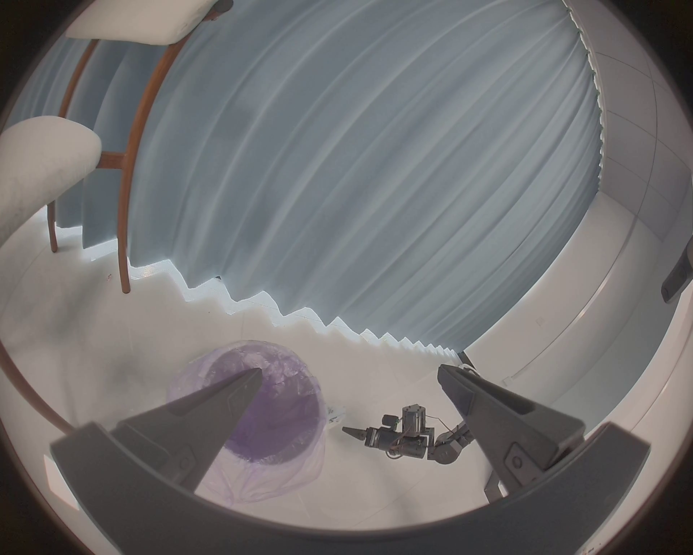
Query: Tell me the distance between the camera and the spot at pixel (302, 189).
Result: 17.0 inches
Query: Estimate the camera's range to the spot at pixel (318, 334).
Result: 32.1 inches
Query: Does the gap between the lens and the spot at pixel (424, 256) exceed 10 inches?
Result: yes
